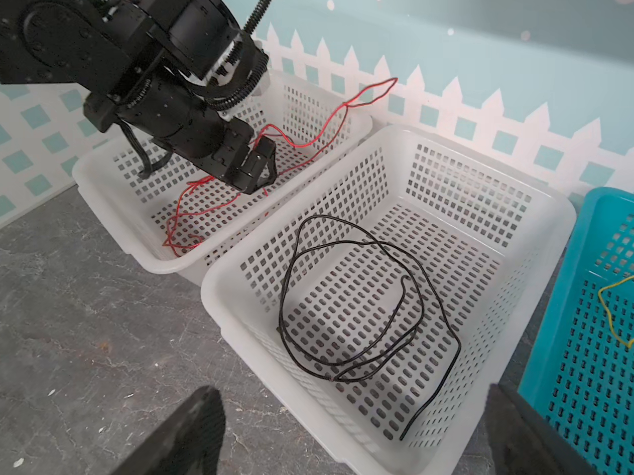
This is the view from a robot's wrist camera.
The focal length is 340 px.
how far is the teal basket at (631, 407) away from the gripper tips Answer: 40.3cm
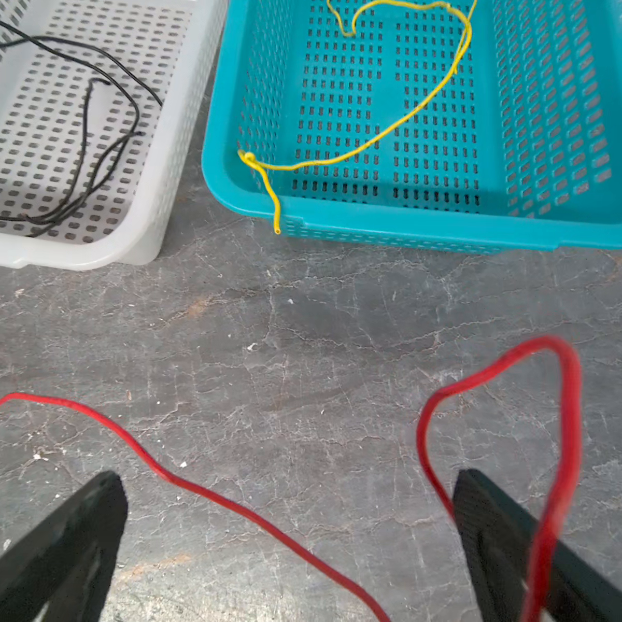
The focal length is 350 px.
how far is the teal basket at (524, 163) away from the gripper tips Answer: 31.5cm
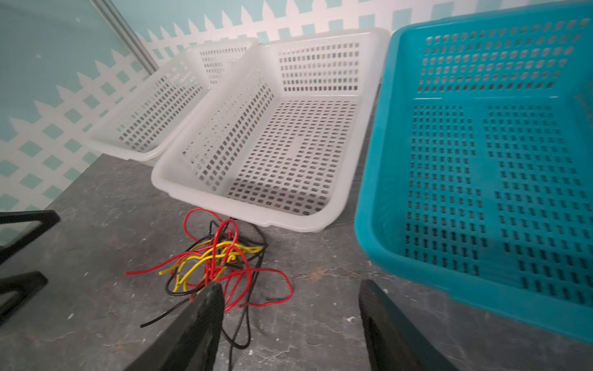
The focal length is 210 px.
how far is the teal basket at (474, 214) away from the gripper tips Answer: 25.9cm
